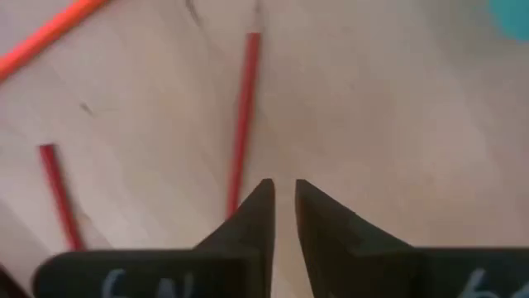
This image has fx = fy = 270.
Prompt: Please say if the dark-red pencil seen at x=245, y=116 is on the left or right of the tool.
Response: Left, as far as I can tell.

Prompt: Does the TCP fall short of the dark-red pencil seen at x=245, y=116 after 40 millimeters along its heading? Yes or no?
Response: Yes

